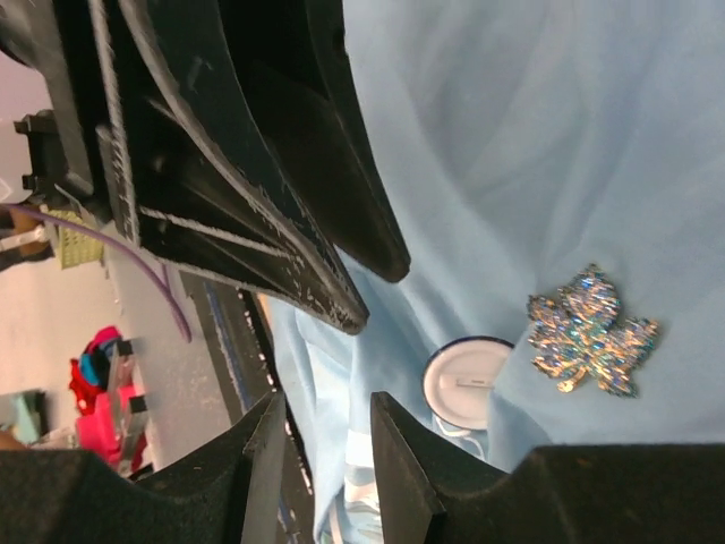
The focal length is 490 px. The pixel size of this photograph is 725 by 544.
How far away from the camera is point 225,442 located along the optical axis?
0.09m

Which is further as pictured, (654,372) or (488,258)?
(488,258)

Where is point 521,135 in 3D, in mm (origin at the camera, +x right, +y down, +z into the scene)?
(56, -48, 177)

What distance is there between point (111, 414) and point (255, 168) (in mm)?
1083

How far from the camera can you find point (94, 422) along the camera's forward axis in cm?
101.5

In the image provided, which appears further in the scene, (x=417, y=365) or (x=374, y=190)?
(x=417, y=365)

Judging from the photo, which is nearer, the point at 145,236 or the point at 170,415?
the point at 145,236

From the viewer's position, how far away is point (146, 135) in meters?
0.12

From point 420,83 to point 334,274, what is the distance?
112 millimetres

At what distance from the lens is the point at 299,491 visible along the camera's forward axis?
366mm

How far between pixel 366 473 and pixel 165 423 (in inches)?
21.72

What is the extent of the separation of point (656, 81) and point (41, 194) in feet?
1.54

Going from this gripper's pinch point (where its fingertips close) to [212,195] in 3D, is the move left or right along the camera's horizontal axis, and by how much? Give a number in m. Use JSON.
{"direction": "left", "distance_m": 0.035}

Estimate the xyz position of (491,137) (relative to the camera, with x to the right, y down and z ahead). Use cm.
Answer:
(4.8, -5.0, 18.8)

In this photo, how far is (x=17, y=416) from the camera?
231.5 cm

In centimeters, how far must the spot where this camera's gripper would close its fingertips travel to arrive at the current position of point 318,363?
13.5

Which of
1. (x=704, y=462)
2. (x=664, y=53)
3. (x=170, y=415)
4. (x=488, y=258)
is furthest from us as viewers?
(x=170, y=415)

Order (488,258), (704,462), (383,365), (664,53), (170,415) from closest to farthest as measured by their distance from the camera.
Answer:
(704,462), (664,53), (488,258), (383,365), (170,415)

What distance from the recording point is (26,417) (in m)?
2.32

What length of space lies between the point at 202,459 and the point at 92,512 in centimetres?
4.7

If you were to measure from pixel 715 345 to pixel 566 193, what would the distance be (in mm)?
61

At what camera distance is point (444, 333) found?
219 mm

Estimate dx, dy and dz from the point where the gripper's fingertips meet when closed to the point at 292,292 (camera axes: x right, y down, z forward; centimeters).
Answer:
(-1.3, -3.1, 1.6)

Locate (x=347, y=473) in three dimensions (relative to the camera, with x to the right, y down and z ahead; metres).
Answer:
(-0.008, 0.106, 0.258)

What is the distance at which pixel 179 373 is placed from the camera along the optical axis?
0.60 metres

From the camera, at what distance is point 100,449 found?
99.5 cm

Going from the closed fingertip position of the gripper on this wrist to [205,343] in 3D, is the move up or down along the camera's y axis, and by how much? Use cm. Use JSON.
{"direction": "down", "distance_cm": 3.7}
